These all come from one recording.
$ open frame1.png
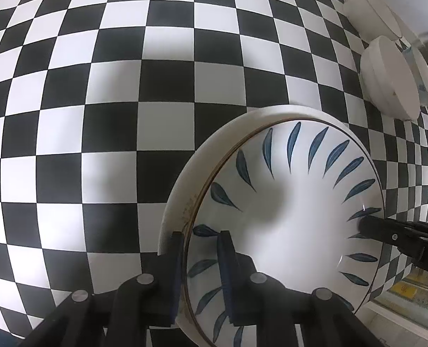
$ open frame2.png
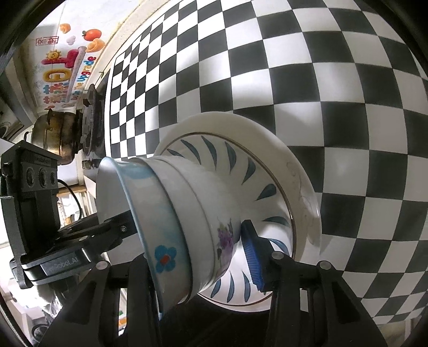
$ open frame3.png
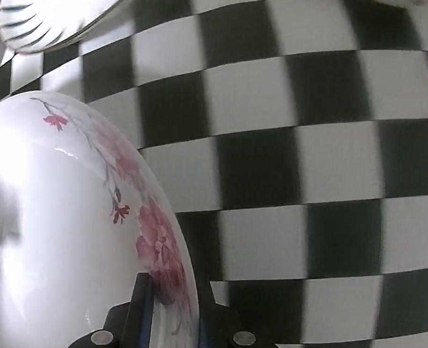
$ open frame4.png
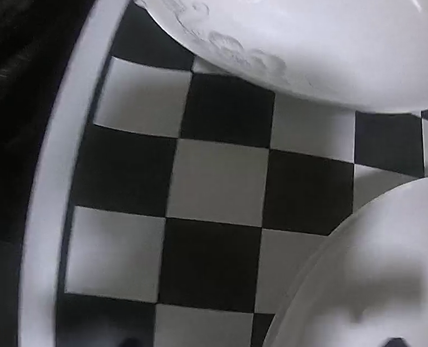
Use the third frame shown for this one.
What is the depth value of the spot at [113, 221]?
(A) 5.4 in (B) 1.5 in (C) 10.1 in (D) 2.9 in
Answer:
(A) 5.4 in
